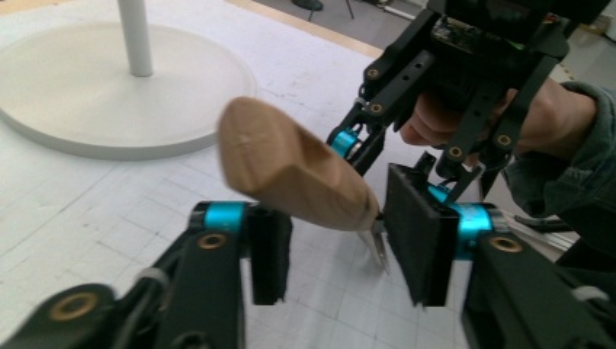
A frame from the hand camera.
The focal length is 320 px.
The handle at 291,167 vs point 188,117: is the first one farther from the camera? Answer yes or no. no
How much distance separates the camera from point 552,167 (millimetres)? 243
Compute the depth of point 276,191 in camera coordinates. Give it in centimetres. 6.5
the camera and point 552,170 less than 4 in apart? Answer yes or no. no
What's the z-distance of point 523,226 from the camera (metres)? 1.300
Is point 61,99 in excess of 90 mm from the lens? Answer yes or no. yes
